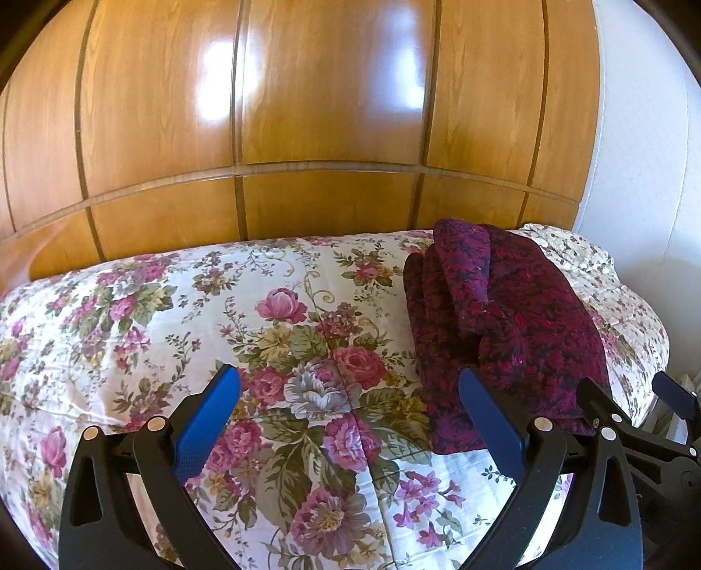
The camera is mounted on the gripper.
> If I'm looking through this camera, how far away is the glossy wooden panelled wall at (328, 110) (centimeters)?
42.2 cm
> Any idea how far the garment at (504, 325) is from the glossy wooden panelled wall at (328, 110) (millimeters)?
474 mm
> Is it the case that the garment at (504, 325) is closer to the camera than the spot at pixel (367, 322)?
yes
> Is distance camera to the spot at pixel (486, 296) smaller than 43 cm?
yes
